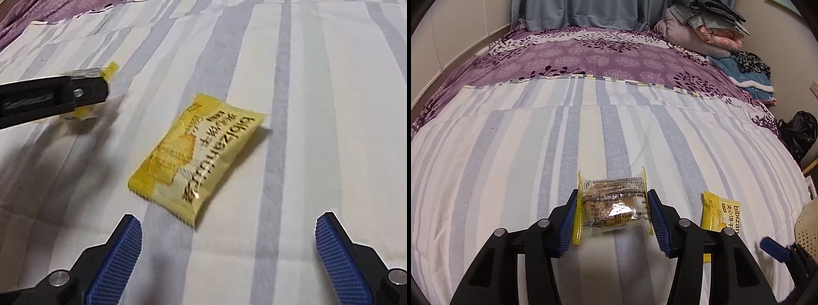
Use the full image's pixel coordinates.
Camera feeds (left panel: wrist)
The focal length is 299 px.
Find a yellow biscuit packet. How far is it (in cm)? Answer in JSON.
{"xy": [198, 155], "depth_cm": 15.5}
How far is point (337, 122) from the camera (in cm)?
17.2
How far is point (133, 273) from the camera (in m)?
0.14
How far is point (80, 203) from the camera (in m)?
0.17
